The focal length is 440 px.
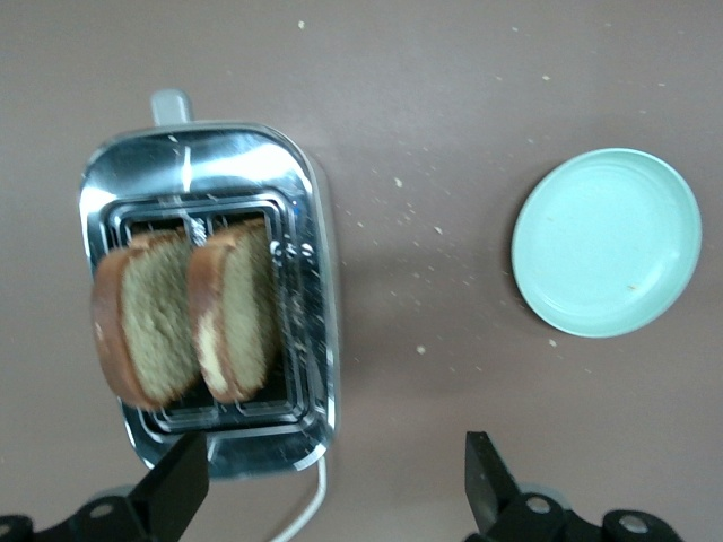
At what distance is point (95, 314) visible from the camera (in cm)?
23.7

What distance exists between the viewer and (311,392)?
0.30 metres

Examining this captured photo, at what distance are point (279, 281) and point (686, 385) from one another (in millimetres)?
513

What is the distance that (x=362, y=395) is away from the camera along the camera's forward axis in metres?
0.50

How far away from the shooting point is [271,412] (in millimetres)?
305

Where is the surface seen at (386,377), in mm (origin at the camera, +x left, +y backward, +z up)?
(-25, -496, -115)

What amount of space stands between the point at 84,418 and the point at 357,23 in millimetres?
513

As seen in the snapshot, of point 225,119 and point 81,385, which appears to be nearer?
point 225,119

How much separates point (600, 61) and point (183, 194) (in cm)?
42.2

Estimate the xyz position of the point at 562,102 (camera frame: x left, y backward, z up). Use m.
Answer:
(-0.201, -0.443, 0.177)

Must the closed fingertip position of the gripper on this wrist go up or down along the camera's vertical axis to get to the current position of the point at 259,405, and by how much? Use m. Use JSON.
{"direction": "down", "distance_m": 0.028}

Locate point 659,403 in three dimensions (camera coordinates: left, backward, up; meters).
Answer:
(-0.353, -0.521, -0.153)

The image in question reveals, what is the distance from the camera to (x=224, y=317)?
0.777ft

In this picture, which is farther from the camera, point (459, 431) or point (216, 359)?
point (459, 431)

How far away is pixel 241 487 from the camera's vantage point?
51.6cm

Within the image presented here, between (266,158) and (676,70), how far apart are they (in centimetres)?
43.9

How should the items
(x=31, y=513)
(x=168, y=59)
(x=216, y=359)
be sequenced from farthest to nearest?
(x=31, y=513), (x=168, y=59), (x=216, y=359)

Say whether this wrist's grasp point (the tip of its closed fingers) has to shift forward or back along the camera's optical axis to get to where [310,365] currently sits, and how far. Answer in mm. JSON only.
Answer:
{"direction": "forward", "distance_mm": 134}

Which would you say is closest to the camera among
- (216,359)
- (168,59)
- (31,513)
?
(216,359)

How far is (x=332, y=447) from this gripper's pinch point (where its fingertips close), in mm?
375

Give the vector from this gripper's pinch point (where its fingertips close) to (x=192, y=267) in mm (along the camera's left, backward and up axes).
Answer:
(83, -71, 67)

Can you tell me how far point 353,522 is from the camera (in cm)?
53.4

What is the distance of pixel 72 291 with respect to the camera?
0.46m

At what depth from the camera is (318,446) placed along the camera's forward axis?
1.032 ft

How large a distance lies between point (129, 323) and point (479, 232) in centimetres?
34.6

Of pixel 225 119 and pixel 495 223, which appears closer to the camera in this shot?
pixel 225 119

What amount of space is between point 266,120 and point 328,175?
0.266 ft
